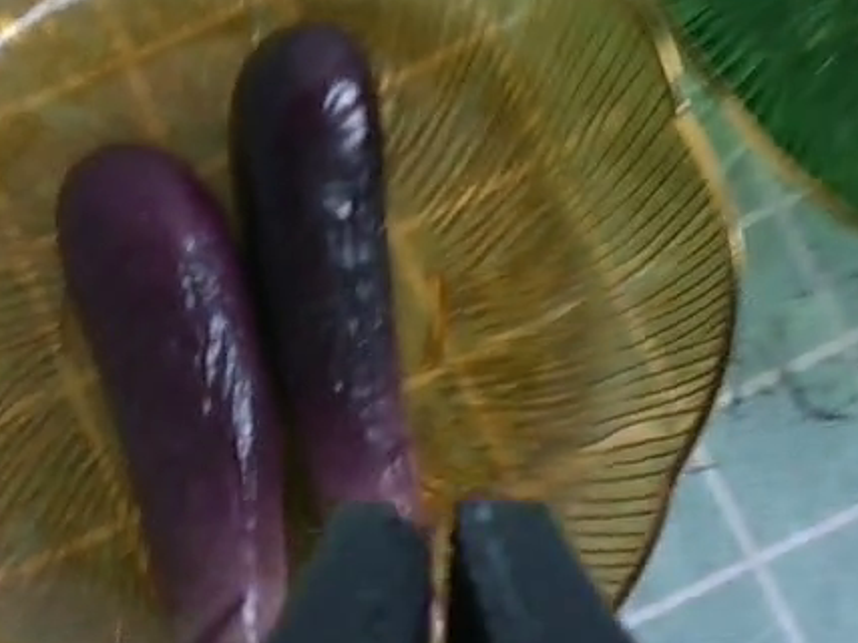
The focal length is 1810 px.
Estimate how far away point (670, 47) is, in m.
0.47
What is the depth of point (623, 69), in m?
0.48
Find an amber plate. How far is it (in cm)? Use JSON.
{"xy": [71, 15], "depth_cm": 48.4}
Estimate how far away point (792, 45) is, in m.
0.48
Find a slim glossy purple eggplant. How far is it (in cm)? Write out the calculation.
Pixel: (159, 290)
Opposite edges: (119, 434), (273, 389)
Span in pixels = √((273 - 119)² + (434 - 389)²) = 160 px
Real span ≈ 4.0 cm
Distance = focal length × real span / span in pixels = 1810 × 4.0 / 160 = 45.2 cm
